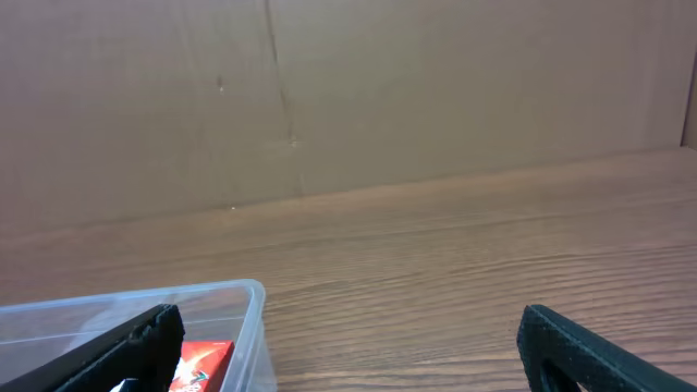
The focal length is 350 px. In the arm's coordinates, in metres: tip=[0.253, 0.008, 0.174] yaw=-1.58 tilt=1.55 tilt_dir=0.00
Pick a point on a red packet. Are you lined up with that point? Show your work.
Red packet: at (204, 359)
Going straight down, the gripper lands: below the image
Offset right in the image ≈ -0.118 m
Offset up in the image ≈ 0.098 m
Image right, in the arm's axes = (cos(yaw), sin(yaw)) = (cos(-1.58), sin(-1.58)) = (-0.009, -1.000)
Image up, in the arm's axes = (-sin(yaw), cos(yaw)) = (1.000, -0.009)
Move = offset right × image right + offset up × image up = -0.118 × (-0.009, -1.000) + 0.098 × (1.000, -0.009) = (0.099, 0.117) m
Target = tip + move = (0.253, 0.008) + (0.099, 0.117) = (0.352, 0.125) m
Length of the move = √(0.099² + 0.117²) = 0.153 m
Lined up (within 0.02 m)? 0.153 ≥ 0.02, so no
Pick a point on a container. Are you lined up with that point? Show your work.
Container: at (47, 327)
Going straight down, the gripper lands: below the image
Offset right in the image ≈ -0.275 m
Offset up in the image ≈ 0.145 m
Image right, in the arm's axes = (cos(yaw), sin(yaw)) = (cos(-1.58), sin(-1.58)) = (-0.009, -1.000)
Image up, in the arm's axes = (-sin(yaw), cos(yaw)) = (1.000, -0.009)
Move = offset right × image right + offset up × image up = -0.275 × (-0.009, -1.000) + 0.145 × (1.000, -0.009) = (0.147, 0.274) m
Target = tip + move = (0.253, 0.008) + (0.147, 0.274) = (0.400, 0.282) m
Length of the move = √(0.147² + 0.274²) = 0.311 m
Lined up (within 0.02 m)? 0.311 ≥ 0.02, so no
